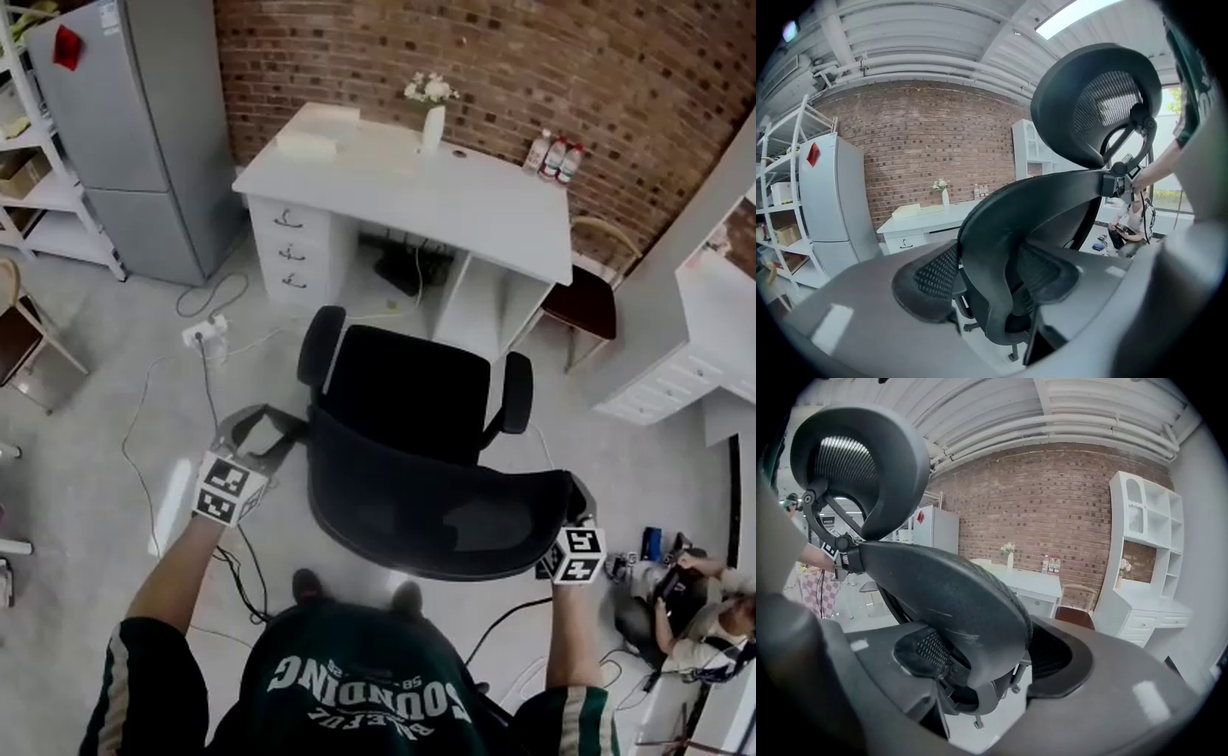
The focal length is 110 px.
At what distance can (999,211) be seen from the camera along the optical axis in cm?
8.0

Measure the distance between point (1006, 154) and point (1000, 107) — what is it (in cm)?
88.3

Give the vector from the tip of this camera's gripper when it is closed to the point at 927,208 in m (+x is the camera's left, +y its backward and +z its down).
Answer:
(0.801, -1.161, 0.211)

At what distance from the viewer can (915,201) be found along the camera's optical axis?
1.24 m

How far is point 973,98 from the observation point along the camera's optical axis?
1.50m

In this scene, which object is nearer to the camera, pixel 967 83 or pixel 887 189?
pixel 887 189

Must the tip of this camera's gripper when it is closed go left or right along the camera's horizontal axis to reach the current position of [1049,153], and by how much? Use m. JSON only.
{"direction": "right", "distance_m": 1.164}

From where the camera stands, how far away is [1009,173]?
6.268 feet

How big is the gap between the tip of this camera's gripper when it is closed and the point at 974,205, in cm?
123.5

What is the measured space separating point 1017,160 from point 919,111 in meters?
1.64

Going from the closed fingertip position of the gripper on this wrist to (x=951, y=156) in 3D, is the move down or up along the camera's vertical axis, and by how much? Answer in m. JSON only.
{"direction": "up", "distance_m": 0.466}

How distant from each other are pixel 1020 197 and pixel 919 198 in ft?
4.94

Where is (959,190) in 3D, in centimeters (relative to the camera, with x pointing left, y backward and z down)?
(43.1, -151.2, 5.7)

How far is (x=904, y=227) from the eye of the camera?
73.2 cm

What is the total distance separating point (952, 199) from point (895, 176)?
0.79 metres

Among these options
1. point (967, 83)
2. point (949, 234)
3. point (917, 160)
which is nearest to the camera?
point (949, 234)

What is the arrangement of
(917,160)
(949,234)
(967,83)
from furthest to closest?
(967,83), (917,160), (949,234)

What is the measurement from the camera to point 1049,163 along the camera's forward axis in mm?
2063

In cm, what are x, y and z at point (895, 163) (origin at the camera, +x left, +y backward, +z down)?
(115.4, -109.7, -27.2)

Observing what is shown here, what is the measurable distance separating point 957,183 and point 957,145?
53.3 centimetres

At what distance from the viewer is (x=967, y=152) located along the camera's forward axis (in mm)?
1530

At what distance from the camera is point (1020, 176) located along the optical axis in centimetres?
182.3

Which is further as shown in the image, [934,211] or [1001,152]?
[1001,152]

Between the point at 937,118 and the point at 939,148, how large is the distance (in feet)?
1.39

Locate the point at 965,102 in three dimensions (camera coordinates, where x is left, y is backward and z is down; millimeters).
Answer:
(387, -1453, -1299)

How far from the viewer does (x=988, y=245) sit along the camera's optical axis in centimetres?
8.5
